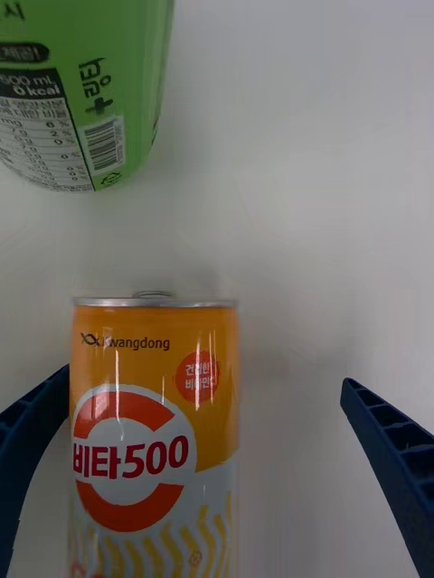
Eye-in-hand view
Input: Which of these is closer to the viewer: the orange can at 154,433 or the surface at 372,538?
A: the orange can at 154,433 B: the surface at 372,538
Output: A
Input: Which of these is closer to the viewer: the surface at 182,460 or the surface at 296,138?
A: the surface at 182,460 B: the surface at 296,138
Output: A
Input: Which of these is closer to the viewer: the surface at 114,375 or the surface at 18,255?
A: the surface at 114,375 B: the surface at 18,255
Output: A
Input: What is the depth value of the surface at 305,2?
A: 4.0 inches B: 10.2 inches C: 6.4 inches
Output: C
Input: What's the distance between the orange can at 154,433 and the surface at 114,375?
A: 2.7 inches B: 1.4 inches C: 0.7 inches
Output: C
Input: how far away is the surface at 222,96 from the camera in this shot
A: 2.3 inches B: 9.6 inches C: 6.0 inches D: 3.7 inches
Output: C
